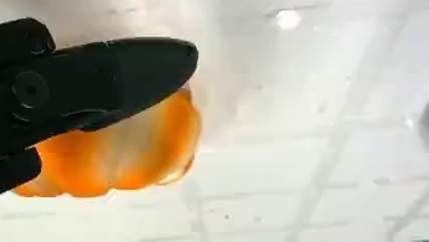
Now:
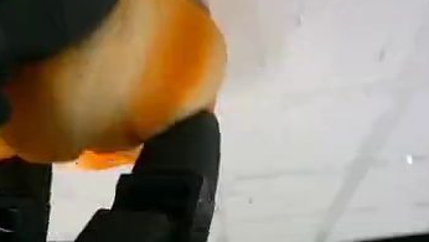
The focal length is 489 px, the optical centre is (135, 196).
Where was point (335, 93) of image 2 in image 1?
[290, 135]
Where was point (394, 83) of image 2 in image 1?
[334, 128]
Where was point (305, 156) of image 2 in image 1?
[270, 181]
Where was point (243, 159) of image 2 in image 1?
[220, 183]
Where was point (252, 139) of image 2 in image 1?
[227, 168]
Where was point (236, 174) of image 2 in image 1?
[214, 195]
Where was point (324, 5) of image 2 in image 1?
[277, 77]
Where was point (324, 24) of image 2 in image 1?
[278, 89]
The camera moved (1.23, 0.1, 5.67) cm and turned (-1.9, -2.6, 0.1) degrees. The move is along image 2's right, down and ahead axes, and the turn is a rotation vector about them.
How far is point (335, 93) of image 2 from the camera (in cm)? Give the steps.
Match in image 1: (290, 135)
Lens distortion: small
Without the rotation = (290, 135) rotated by (1.9, 2.6, -0.1) degrees = (315, 117)
Parallax in y = 117 − 93 = 24 px
Pixels from centre = 117 − 196 = -79 px
Depth = (focal length × move down − pixels from centre × move ahead) ÷ parallax = (489 × 0.1 − (-79) × 5.67) ÷ 24 = (48.9 − (-447.93)) ÷ 24 = 496.83 ÷ 24 = 20.7 cm
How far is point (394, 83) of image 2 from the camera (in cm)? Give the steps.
Match in image 1: (334, 128)
Lens distortion: small
Without the rotation = (334, 128) rotated by (1.9, 2.6, -0.1) degrees = (361, 109)
Parallax in x = 361 − 394 = -33 px
Pixels from centre = 361 − 135 = 226 px
Depth = (focal length × move right − pixels from centre × move ahead) ÷ parallax = (489 × 1.23 − 226 × 5.67) ÷ (-33) = (601.47 − 1281.42) ÷ (-33) = -679.95 ÷ (-33) = 20.6 cm
